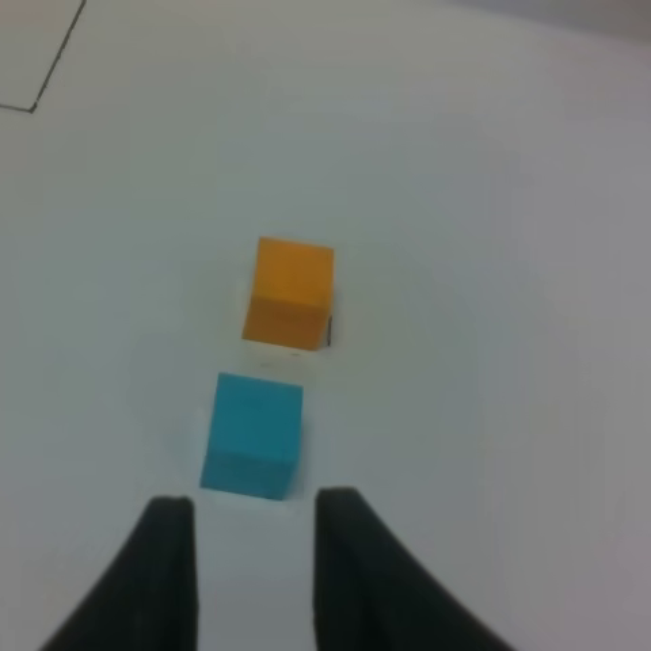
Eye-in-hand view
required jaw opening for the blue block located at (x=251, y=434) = 40 mm
